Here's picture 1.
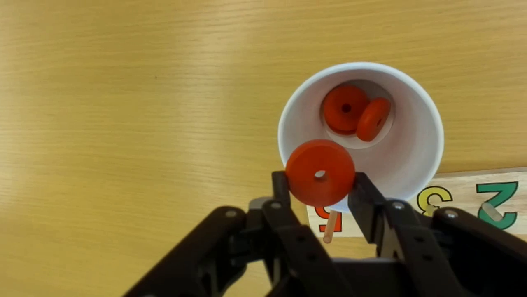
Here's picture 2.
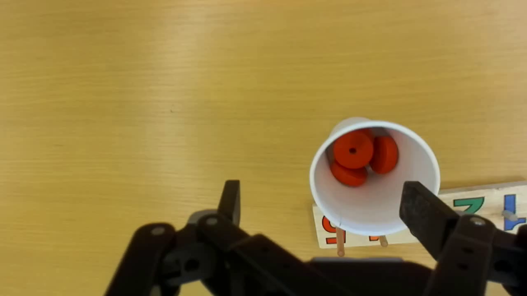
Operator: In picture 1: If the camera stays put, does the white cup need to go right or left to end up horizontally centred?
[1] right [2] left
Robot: 2
